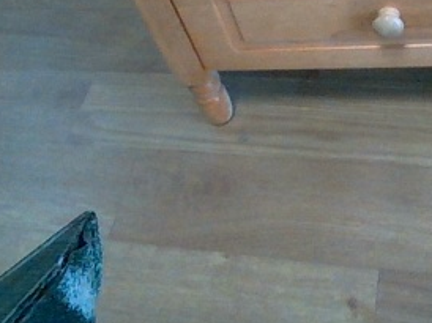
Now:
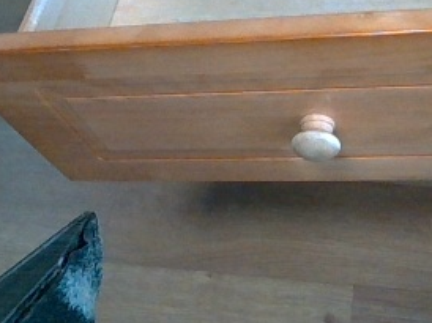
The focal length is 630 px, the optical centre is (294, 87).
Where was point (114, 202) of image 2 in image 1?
[129, 180]
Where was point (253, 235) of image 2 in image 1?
[272, 216]
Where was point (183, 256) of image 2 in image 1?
[199, 235]
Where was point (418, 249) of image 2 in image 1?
out of view
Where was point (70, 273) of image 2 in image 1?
on the gripper
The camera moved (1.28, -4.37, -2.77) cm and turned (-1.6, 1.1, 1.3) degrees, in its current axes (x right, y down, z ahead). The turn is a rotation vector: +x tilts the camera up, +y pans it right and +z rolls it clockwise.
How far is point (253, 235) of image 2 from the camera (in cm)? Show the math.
Same point in image 1: (272, 216)
Lens distortion: small
With the camera's turn undone = (272, 216) rotated by (1.6, -1.1, -1.3) degrees = (263, 198)
Disparity in y = 198 − 235 = -37 px
Pixels from centre = 198 − 87 = 111 px
Depth = (focal length × move down − pixels from centre × move ahead) / disparity = (630 × (-4.37) − 111 × (-2.77)) / (-37) = (-2753.1 − (-307.47)) / (-37) = -2445.63 / (-37) = 66.1 cm
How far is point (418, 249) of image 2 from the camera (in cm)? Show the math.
Same point in image 1: out of view, so can't triangulate
Depth ≈ 62.1 cm
